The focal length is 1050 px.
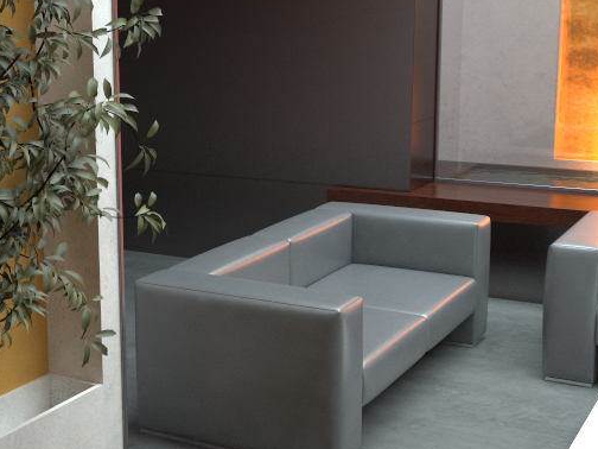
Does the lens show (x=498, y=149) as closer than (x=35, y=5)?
No

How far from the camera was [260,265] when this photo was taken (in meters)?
4.72

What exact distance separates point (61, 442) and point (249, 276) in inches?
51.5

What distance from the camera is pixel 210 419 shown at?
4.16 meters

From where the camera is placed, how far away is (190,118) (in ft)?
23.4

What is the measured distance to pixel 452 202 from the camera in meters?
6.36

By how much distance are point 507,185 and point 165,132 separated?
2.32 metres

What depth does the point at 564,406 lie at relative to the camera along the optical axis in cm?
476

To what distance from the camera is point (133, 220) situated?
7519 mm

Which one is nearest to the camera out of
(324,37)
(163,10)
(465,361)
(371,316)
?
(371,316)

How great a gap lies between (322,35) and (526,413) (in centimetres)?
291

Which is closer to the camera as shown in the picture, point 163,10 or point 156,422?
point 156,422

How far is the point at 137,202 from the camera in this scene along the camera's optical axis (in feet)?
11.7

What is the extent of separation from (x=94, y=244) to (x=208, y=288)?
1.93 feet

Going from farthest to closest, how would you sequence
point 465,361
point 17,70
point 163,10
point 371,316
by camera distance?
point 163,10 > point 465,361 > point 371,316 > point 17,70

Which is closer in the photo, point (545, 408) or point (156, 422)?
point (156, 422)

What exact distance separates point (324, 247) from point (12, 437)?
232cm

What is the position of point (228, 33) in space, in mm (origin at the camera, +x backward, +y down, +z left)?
(-6898, -1256, 466)

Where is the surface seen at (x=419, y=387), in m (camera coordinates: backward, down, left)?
(-4.96, 0.75, -0.55)

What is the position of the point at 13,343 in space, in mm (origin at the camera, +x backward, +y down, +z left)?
(-3693, 426, 1017)

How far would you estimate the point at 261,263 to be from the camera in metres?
4.73

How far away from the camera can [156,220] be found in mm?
3565

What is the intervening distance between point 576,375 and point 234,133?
2946 millimetres
